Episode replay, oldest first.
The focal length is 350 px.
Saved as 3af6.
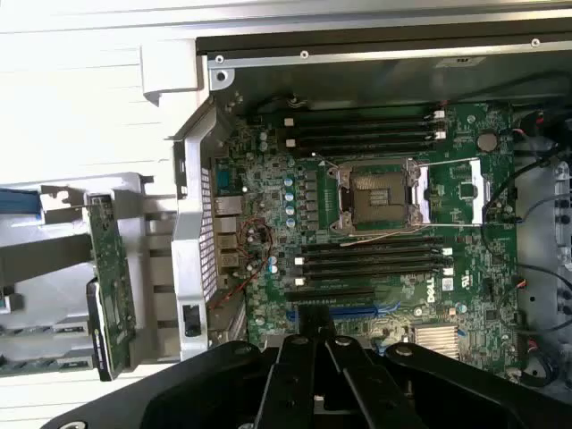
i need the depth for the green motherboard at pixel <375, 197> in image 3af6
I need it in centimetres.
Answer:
36.0 centimetres
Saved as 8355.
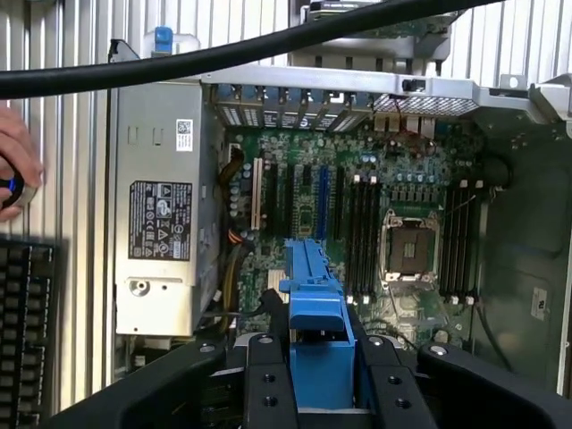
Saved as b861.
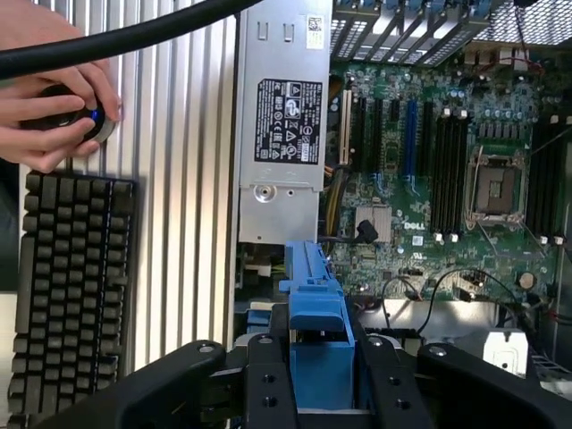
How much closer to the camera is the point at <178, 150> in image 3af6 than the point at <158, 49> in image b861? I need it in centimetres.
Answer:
20.4 centimetres
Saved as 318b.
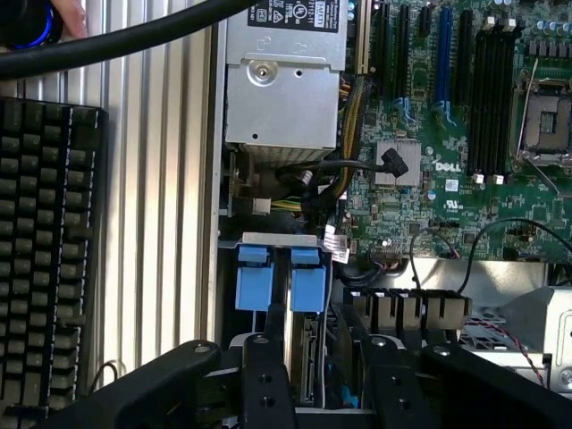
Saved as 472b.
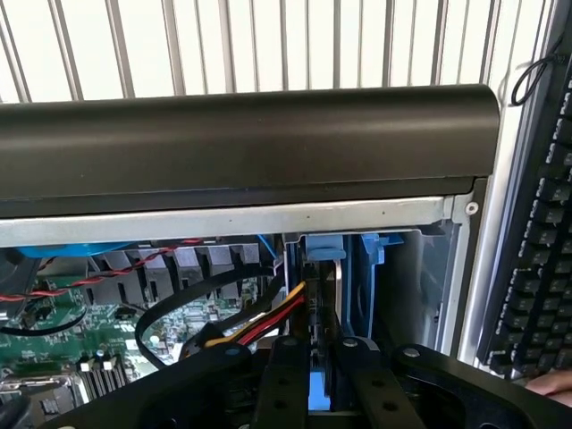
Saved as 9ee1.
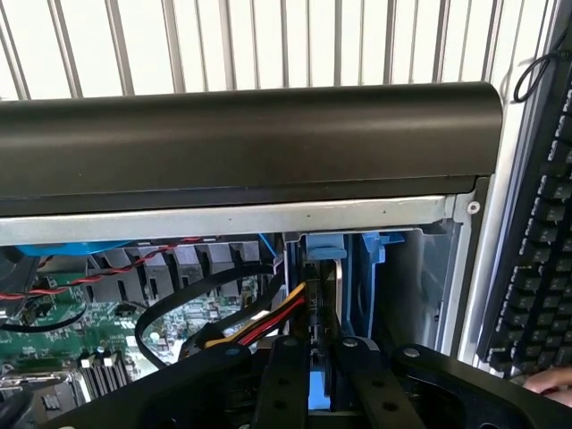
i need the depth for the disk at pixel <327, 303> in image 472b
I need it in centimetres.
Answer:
16.4 centimetres
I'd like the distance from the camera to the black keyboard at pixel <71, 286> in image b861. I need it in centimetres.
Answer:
40.7 centimetres
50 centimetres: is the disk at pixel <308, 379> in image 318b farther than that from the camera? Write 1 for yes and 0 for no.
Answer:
0
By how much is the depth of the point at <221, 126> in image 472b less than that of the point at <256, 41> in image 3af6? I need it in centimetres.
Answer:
8.8 centimetres
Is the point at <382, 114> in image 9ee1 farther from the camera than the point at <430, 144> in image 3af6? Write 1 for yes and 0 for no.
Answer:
0
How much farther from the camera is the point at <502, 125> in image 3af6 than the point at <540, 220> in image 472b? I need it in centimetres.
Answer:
6.8 centimetres
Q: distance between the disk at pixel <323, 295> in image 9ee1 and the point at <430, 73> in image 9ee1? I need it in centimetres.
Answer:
21.0 centimetres
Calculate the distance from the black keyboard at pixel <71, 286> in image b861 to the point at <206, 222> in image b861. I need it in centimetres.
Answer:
17.2 centimetres
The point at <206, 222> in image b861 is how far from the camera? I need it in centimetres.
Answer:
44.5 centimetres
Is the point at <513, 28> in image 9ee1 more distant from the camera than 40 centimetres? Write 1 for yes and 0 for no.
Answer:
0
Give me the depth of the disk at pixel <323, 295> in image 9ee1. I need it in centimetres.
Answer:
16.5 centimetres
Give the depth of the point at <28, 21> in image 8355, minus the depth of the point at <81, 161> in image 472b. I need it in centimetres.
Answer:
30.8 centimetres
